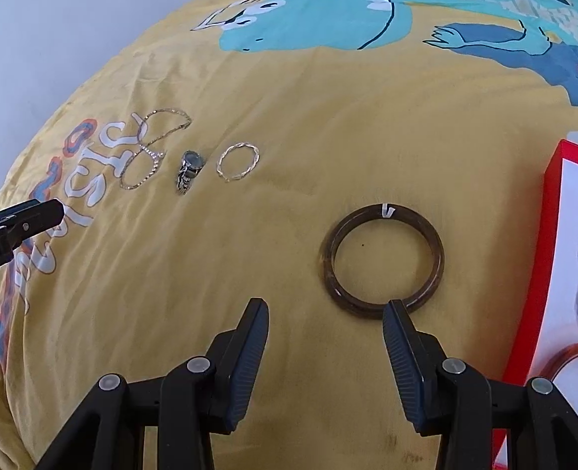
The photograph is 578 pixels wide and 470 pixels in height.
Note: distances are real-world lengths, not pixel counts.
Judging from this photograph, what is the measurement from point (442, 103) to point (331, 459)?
0.877 ft

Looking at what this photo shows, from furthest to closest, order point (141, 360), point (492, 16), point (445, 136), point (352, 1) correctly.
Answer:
point (352, 1)
point (492, 16)
point (445, 136)
point (141, 360)

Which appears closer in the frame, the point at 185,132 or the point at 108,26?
the point at 185,132

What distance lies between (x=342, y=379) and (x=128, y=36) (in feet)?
6.093

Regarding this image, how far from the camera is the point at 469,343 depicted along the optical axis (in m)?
0.134

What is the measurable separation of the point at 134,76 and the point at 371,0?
423 millimetres

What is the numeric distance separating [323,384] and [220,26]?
0.586 metres

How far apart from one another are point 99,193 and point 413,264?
0.308 meters

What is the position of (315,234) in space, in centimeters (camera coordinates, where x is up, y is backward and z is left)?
(0.0, -19.6, -1.7)

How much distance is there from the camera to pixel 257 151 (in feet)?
0.815

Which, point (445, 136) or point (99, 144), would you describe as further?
point (99, 144)

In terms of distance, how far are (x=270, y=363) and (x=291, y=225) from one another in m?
0.089

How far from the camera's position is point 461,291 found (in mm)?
150

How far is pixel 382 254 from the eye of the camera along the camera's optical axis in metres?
0.177

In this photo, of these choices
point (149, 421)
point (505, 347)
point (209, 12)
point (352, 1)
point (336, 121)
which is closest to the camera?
point (149, 421)

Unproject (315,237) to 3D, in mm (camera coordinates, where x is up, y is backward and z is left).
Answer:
(-2, -195, -17)

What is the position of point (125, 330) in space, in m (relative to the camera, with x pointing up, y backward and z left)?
(-0.067, -0.191, 0.118)

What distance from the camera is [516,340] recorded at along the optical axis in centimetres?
12.4

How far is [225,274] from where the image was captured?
19.8 centimetres

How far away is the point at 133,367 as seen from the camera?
174 millimetres

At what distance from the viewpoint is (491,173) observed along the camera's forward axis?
0.580 ft

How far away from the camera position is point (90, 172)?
0.316 meters

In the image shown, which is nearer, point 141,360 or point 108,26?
point 141,360
